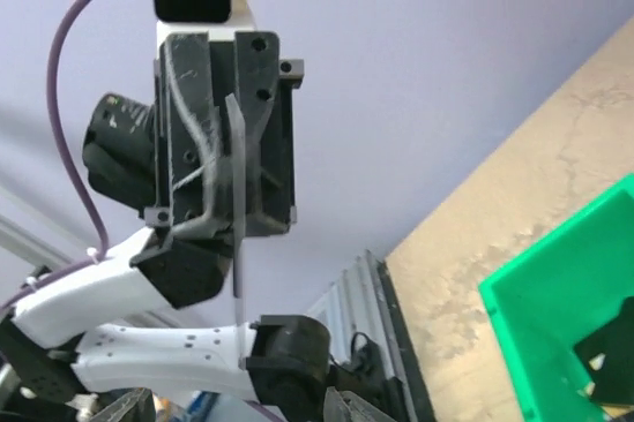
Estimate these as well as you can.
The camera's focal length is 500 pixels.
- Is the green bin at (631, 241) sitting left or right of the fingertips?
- Right.
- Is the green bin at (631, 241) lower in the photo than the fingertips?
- No.
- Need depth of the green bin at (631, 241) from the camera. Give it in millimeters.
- About 327 mm.
